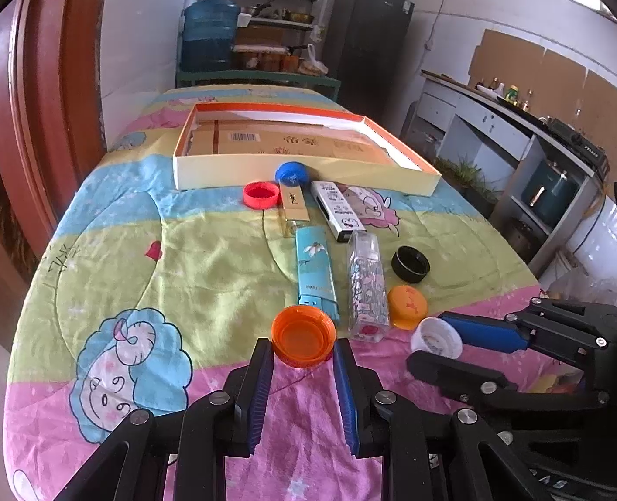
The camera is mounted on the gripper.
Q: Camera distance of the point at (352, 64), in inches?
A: roughly 75.6 in
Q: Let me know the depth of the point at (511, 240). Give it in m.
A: roughly 1.088 m
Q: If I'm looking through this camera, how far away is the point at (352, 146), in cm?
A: roughly 37.3 cm
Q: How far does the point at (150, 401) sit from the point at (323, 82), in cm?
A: roughly 144.1 cm
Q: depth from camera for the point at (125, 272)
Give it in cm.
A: roughly 14.8 cm
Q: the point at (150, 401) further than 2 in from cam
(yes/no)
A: yes
